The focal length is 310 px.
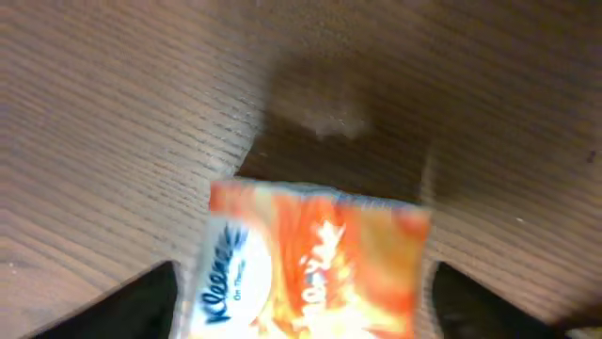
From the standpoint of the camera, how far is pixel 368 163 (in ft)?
0.365

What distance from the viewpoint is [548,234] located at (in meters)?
0.111

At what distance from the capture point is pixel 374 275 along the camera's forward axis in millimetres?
89

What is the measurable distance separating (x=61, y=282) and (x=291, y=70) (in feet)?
0.484

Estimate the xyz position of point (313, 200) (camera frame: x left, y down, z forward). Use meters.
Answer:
(-0.003, 0.009, 0.088)

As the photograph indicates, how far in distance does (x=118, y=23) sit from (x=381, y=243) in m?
0.114

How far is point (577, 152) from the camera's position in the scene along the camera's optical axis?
0.333 feet

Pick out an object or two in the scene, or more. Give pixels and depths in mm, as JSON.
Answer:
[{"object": "tissue pack", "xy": [315, 264], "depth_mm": 89}]

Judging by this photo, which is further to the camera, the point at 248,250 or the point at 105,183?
the point at 105,183

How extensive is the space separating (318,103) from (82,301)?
0.486ft

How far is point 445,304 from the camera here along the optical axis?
84 millimetres

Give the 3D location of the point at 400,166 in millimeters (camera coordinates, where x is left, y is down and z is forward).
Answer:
(-35, -1, 110)

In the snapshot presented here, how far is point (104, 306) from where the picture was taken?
0.214 ft

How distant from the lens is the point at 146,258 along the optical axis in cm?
13.5

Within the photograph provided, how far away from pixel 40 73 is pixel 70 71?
1.2 centimetres

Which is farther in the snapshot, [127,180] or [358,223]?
[127,180]

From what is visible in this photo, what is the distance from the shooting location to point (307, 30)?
0.327ft

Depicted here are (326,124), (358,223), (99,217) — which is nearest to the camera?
(358,223)
